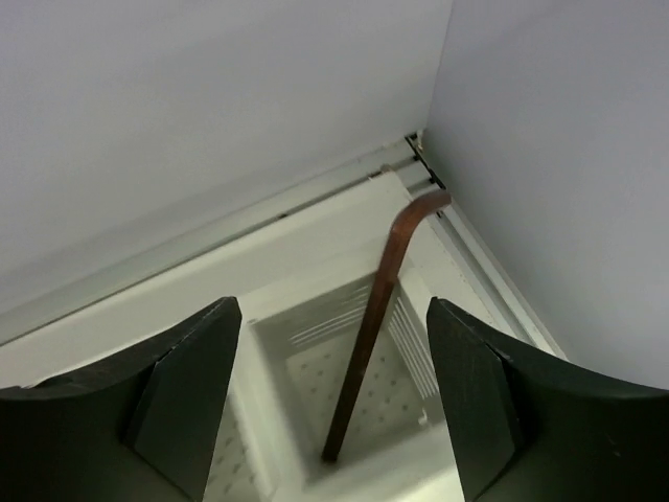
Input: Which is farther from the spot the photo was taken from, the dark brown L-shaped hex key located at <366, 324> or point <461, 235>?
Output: Point <461, 235>.
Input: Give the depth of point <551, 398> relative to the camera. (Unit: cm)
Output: Around 6.4 centimeters.
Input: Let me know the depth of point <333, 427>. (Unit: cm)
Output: Around 25.9 centimeters.
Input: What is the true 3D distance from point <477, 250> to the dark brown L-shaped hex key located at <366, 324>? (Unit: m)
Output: Around 0.202 meters.
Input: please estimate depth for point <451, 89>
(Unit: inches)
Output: Around 13.4 inches.
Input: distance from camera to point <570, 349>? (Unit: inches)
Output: Around 13.1 inches.
